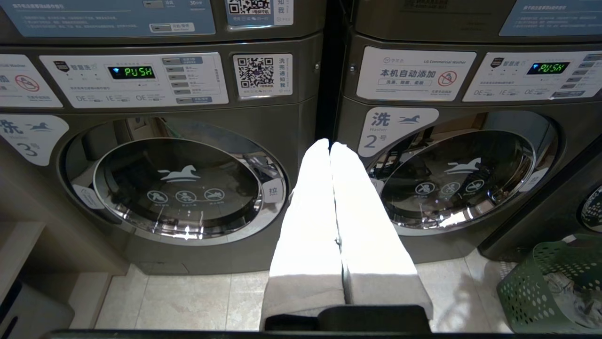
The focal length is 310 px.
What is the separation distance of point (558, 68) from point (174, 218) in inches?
38.90

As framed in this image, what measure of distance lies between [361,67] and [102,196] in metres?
0.745

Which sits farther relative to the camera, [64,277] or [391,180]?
[64,277]

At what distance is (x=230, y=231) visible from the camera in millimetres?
972

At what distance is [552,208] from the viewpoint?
101.6 centimetres

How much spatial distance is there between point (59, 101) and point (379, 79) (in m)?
0.595

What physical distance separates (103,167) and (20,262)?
0.406 meters

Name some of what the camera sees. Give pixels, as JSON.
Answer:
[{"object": "laundry basket", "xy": [555, 283]}]

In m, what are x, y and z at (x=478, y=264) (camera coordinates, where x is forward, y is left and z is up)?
(1.323, -0.779, -0.401)

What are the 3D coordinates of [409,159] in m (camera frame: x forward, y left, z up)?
(0.768, -0.276, 0.032)

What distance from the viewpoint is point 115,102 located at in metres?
0.568

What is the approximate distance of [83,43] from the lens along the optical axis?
47.7cm

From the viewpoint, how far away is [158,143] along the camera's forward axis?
0.689m

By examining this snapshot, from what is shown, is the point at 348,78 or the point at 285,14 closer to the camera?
the point at 285,14

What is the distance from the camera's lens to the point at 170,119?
61.7 centimetres

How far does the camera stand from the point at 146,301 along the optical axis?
121.4 cm

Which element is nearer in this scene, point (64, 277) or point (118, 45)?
point (118, 45)

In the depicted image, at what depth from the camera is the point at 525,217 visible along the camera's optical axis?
42.55 inches
